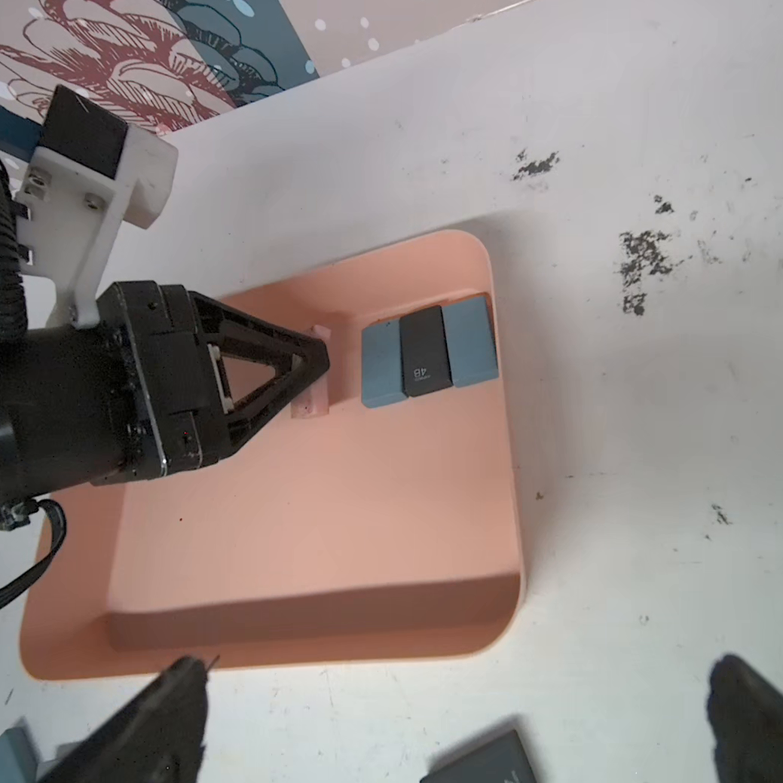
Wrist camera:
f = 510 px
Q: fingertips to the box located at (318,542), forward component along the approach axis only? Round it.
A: 15 cm
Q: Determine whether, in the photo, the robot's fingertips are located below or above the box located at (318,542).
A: Below
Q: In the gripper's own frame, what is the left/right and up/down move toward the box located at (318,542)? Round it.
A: Left by 8 cm, then down by 10 cm
